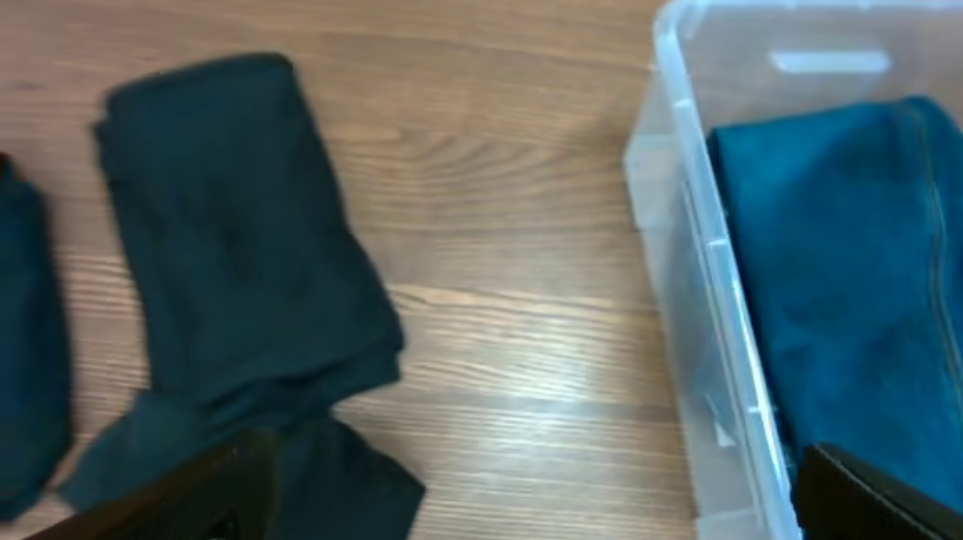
Would the black garment at (35, 348) be in the half of this photo touching the neighbouring image if the neighbour went on the right? No.
If the camera pans left, does the black garment at (35, 348) leave the frame later or earlier than whatever is at the centre right now? Later.
